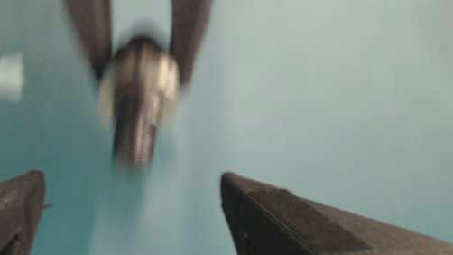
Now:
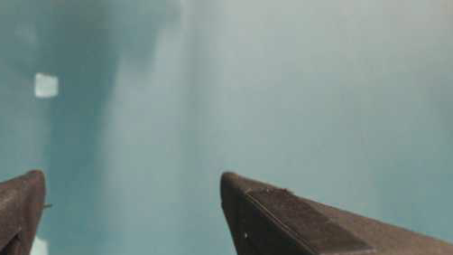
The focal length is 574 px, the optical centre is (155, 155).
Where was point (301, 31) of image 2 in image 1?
[333, 172]
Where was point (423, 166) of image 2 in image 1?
out of view
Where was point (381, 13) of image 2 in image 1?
[430, 142]
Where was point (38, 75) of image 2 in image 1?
out of view
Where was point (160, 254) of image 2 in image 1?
out of view
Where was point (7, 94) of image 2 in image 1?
out of view
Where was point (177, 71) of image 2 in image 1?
[169, 238]
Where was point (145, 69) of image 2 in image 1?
[126, 236]
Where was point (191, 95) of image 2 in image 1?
out of view
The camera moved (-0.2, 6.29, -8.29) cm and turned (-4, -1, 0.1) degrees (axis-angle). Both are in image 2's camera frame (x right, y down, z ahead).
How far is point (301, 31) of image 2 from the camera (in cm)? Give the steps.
In image 1: (333, 172)
Lens distortion: small
With the camera's turn undone = (333, 172) rotated by (4, 1, -0.1) degrees = (344, 132)
Parallax in y = 132 − 31 = 101 px
Pixels from centre = 132 − 155 = -23 px
Depth = (focal length × move down − pixels from centre × move ahead) / parallax = (574 × 6.29 − (-23) × (-8.29)) / 101 = (3610.46 − 190.67) / 101 = 3419.79 / 101 = 33.9 cm
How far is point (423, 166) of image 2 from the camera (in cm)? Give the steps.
In image 1: out of view, so can't triangulate
Estimated depth ≈ 33.9 cm
